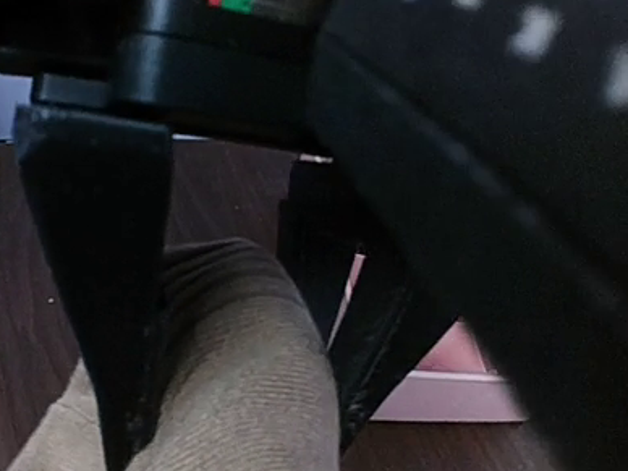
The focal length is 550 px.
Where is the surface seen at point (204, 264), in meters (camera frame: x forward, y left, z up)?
(0.106, 0.021, -0.006)

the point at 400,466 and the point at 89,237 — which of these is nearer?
the point at 89,237

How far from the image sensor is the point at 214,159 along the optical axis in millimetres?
581

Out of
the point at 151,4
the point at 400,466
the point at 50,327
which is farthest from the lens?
the point at 400,466

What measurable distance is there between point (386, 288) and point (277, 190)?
49.0 cm

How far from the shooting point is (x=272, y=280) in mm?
105

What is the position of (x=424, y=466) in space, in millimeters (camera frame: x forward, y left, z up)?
(399, -90, -180)

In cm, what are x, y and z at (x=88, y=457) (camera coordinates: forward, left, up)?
(11.3, 5.1, -5.2)

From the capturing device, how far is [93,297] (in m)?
0.069

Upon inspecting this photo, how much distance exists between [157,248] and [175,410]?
0.031 m

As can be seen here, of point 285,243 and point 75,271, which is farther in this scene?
point 285,243

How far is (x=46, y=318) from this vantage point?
14.50 inches

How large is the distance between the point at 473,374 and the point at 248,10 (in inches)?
14.00

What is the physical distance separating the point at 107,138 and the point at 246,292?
4.8 centimetres

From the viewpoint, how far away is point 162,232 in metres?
0.068

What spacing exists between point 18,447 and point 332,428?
296 millimetres

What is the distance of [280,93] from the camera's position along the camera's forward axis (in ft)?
0.219

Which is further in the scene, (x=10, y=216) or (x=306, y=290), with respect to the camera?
(x=10, y=216)

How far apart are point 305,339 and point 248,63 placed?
2.03 inches

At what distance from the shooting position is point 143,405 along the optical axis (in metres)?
0.082

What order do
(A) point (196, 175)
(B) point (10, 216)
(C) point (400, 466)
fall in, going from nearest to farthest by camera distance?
(C) point (400, 466) < (B) point (10, 216) < (A) point (196, 175)

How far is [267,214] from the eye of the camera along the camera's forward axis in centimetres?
54.6

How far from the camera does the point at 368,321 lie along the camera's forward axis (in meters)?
0.099
